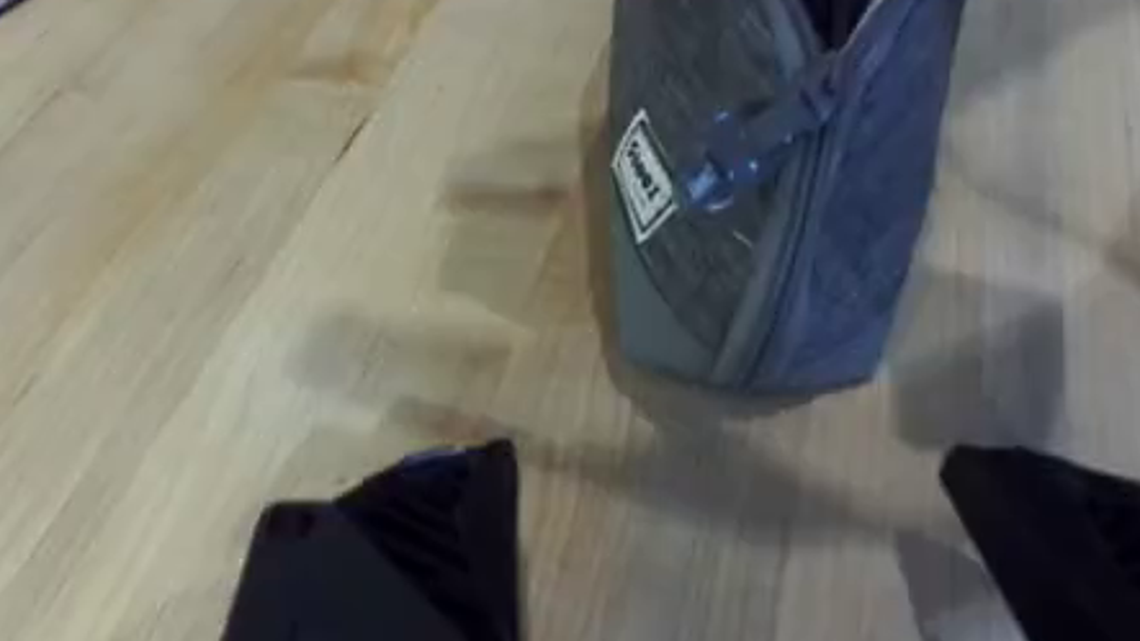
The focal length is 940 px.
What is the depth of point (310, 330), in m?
0.299
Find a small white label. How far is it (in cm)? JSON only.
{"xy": [639, 163], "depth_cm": 26.9}
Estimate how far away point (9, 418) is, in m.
0.286
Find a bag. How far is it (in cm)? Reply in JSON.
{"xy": [781, 50], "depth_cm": 22.1}
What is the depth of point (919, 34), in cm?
23.6
